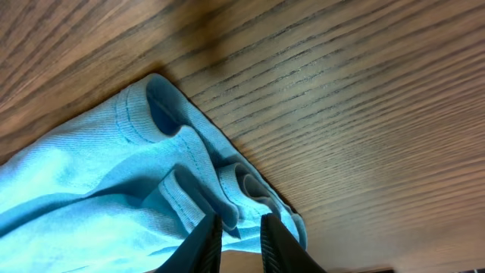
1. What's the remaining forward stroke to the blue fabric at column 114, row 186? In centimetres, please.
4.0 cm
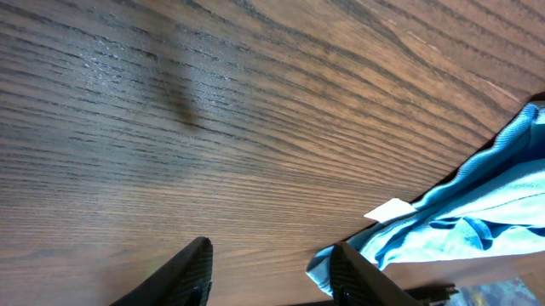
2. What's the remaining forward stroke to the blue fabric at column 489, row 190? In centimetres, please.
6.5 cm
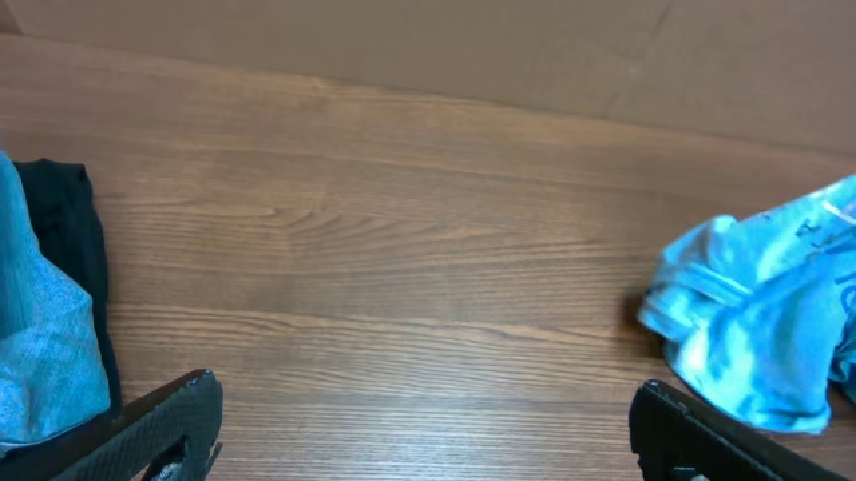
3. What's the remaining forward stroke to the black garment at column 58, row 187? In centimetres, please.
26.6 cm
